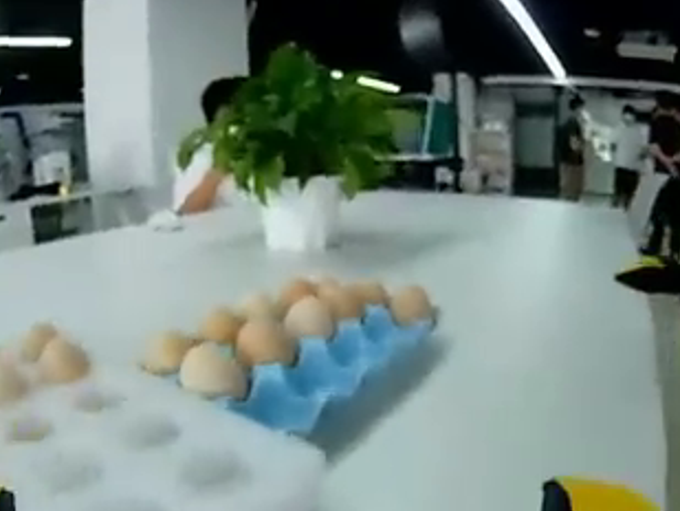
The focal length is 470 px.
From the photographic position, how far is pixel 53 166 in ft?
10.110

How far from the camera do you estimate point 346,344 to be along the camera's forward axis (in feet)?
1.120

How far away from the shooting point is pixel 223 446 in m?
0.219

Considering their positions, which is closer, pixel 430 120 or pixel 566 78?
pixel 430 120

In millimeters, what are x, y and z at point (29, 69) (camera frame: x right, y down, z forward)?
(-3703, -2369, 4479)

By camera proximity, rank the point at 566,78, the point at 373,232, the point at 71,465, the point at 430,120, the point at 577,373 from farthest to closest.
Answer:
the point at 566,78 > the point at 430,120 > the point at 373,232 > the point at 577,373 > the point at 71,465

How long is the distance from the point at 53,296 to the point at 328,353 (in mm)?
456

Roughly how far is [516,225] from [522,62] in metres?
5.584

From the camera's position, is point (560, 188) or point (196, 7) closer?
point (196, 7)

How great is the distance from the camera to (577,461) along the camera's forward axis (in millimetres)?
243

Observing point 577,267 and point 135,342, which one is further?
point 577,267

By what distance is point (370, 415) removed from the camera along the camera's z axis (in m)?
0.307

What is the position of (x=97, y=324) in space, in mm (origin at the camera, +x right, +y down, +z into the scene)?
(-266, 76, 463)

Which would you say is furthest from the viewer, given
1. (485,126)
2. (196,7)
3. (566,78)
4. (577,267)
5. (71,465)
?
(485,126)

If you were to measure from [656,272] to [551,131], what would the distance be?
645.2 cm

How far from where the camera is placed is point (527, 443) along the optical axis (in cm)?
26.7

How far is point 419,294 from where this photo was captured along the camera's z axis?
1.364ft

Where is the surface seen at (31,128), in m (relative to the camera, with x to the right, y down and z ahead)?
(-3.794, -1.657, 4.782)

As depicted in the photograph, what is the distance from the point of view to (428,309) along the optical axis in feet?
1.341

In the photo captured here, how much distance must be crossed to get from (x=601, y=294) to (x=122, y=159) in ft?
11.560

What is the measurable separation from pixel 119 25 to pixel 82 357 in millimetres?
3723

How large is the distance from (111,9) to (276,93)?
11.299 feet

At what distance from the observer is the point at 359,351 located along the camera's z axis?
1.101ft
